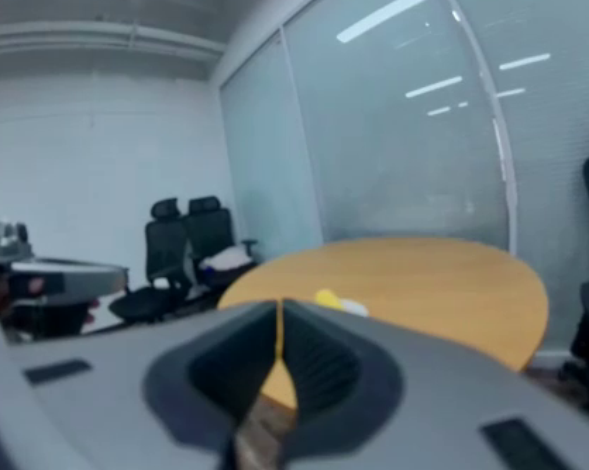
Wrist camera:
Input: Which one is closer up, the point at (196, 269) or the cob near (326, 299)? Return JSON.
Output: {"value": "cob near (326, 299)"}
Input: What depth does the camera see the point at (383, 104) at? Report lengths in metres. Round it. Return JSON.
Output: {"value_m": 0.94}
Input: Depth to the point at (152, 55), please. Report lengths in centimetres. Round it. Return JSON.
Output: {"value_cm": 160}
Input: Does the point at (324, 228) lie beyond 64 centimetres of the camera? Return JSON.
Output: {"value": true}
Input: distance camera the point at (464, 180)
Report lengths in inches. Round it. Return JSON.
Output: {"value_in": 32}
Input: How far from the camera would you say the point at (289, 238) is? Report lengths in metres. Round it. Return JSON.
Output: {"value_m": 1.73}
